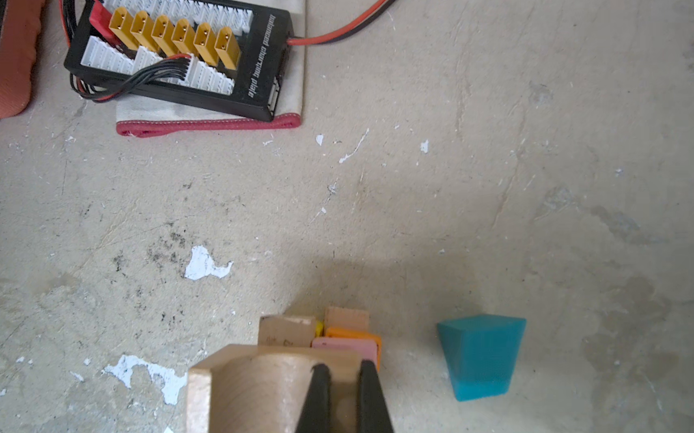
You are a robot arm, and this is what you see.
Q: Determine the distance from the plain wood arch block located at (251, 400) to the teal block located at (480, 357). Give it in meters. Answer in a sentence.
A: The teal block located at (480, 357) lies at a distance from the plain wood arch block located at (251, 400) of about 0.105 m.
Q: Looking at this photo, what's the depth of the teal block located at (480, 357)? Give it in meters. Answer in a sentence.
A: From where the picture was taken, the teal block located at (480, 357) is about 0.133 m away.
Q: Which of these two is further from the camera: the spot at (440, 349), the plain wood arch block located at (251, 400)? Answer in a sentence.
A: Seen from the camera, of the spot at (440, 349) and the plain wood arch block located at (251, 400) the further one is the spot at (440, 349).
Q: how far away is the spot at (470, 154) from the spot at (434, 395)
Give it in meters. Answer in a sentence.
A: In the real scene, the spot at (434, 395) and the spot at (470, 154) are separated by 0.140 m, point to point.
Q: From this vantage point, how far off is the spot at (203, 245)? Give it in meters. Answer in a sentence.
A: The z-distance from the camera to the spot at (203, 245) is 0.178 m.
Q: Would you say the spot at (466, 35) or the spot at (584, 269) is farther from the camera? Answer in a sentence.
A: Of the spot at (466, 35) and the spot at (584, 269), the more remote from the camera is the spot at (466, 35).
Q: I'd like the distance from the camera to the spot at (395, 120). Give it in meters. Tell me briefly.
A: The spot at (395, 120) sits 0.194 m from the camera.
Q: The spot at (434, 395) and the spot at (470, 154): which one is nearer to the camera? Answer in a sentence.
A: In the comparison between the spot at (434, 395) and the spot at (470, 154), the closer to the camera is the spot at (434, 395).
